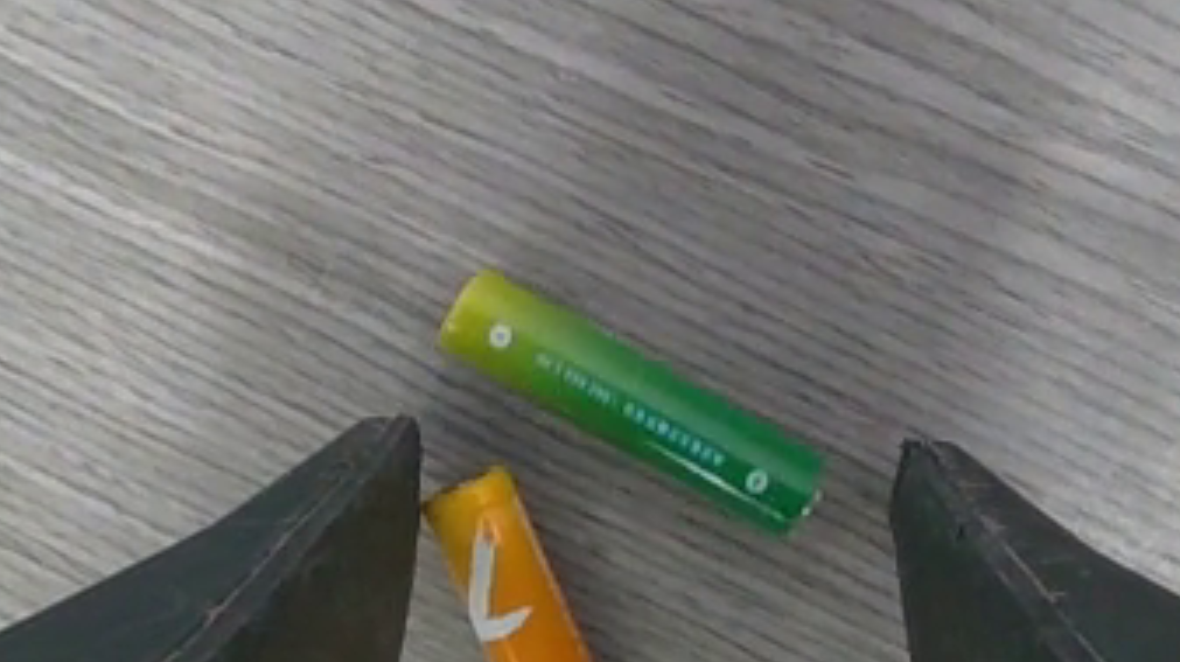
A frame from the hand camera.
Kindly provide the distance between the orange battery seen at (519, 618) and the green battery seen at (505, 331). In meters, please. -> Approximately 0.031 meters
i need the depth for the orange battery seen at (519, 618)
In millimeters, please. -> Approximately 147 millimeters
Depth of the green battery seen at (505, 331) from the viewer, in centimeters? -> Approximately 14.7 centimeters
